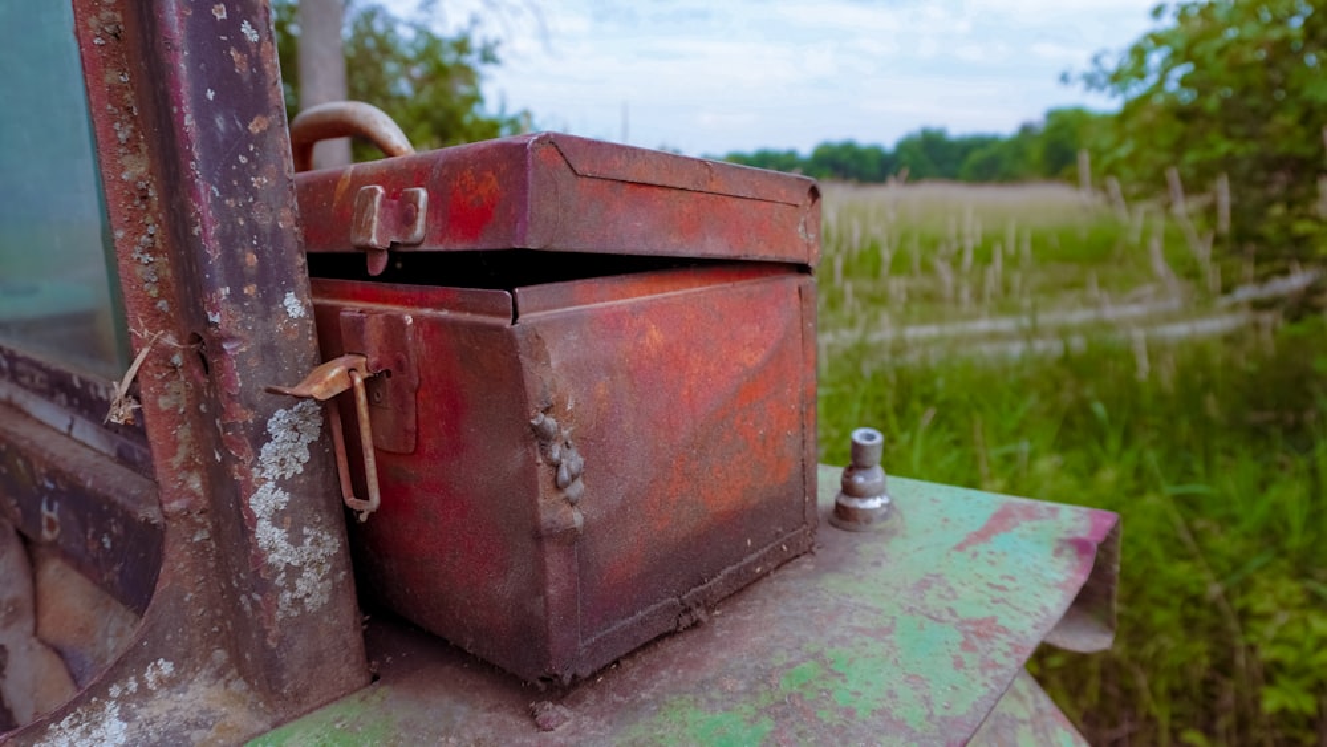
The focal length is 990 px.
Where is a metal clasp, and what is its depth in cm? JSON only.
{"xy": [329, 389], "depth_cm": 43.1}
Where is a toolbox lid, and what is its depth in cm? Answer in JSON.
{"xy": [563, 204], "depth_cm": 41.3}
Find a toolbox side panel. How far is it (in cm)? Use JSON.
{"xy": [681, 447], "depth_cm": 49.3}
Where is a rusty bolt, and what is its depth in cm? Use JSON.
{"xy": [863, 486], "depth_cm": 65.5}
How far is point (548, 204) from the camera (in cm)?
40.6
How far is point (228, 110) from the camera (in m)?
0.409
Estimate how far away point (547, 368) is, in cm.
41.2
